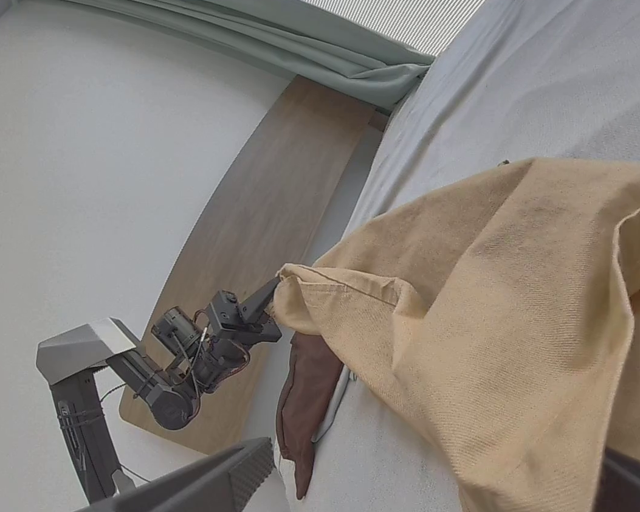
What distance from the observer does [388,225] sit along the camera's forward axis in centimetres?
28.0

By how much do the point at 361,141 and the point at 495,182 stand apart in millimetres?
1248

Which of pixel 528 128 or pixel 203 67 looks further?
pixel 203 67

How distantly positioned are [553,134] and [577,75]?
0.231ft

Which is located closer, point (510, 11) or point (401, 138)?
point (510, 11)

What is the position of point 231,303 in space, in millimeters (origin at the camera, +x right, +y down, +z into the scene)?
(-125, 63, 445)

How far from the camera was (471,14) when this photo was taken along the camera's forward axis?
2.948ft

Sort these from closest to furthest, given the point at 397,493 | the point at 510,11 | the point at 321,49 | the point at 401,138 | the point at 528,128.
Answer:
the point at 397,493 → the point at 528,128 → the point at 510,11 → the point at 401,138 → the point at 321,49

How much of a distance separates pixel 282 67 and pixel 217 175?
20.78 inches

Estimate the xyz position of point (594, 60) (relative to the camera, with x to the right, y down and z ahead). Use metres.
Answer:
(0.221, -0.181, 0.179)

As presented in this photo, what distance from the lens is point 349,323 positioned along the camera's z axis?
26.9cm

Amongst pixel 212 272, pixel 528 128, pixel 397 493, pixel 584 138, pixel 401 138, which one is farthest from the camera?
pixel 212 272

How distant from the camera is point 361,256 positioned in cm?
31.0

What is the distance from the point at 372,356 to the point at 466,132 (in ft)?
1.156

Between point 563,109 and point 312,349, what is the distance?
510 millimetres

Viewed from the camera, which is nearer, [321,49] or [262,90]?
[321,49]

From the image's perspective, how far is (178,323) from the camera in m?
0.453

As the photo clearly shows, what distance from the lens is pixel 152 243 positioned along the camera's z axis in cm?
109.0

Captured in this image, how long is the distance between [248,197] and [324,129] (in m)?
0.437

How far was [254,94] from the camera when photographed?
1351 mm

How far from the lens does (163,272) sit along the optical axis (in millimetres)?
1065

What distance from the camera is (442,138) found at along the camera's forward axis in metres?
0.505

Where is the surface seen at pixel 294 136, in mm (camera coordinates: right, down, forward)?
(-116, -477, 1267)
